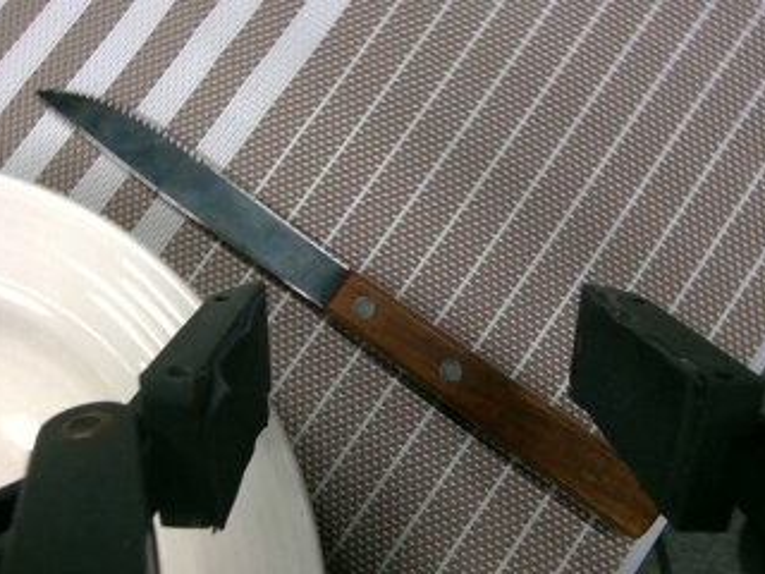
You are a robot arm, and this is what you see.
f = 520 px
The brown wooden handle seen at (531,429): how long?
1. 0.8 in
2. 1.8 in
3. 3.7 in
3. 3.7 in

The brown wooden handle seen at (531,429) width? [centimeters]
1.4 cm

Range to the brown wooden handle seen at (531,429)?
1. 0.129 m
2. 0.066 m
1. 0.129 m

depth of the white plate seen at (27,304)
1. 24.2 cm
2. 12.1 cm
2. 12.1 cm

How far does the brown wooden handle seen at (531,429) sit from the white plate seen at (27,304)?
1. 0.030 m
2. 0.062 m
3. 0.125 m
3. 0.125 m

